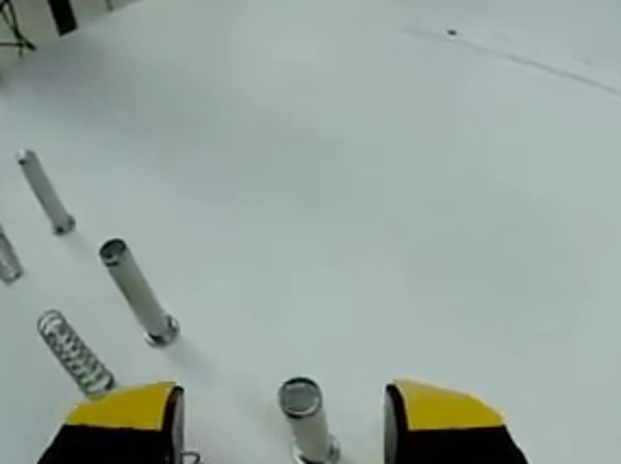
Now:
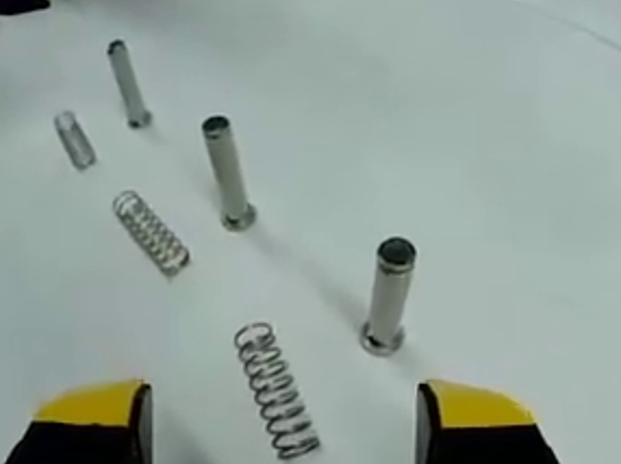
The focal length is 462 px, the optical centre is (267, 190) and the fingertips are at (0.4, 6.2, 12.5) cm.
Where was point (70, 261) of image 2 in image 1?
[3, 384]
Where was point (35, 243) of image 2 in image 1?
out of view
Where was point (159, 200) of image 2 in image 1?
[81, 320]
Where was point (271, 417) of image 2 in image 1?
out of view
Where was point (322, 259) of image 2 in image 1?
[248, 371]
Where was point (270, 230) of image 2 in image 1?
[193, 345]
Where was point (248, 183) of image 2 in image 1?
[161, 298]
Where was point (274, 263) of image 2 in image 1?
[200, 378]
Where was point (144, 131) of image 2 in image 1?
[68, 237]
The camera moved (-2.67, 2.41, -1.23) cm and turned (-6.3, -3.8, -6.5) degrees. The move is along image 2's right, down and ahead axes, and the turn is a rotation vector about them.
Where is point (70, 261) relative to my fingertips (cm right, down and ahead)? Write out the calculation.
Same point in image 1: (3, 384)
Lens distortion: too large to triangulate
Depth ≈ 21.4 cm
Right of the camera ≈ -9.9 cm
Down from the camera ≈ 3.5 cm
From the fingertips = (right, down, depth) - fingertips = (-9.9, 3.5, 21.4) - (0.4, 6.2, 12.5) = (-10.3, -2.7, 8.9) cm
Is that point where the fingertips would close? no
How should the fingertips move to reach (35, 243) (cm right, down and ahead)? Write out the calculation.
Same point in image 1: out of view, so can't triangulate
Depth ≈ 22.4 cm
Right of the camera ≈ -12.4 cm
Down from the camera ≈ 2.9 cm
From the fingertips = (right, down, depth) - fingertips = (-12.4, 2.9, 22.4) - (0.4, 6.2, 12.5) = (-12.8, -3.3, 9.9) cm
Is that point where the fingertips would close? no
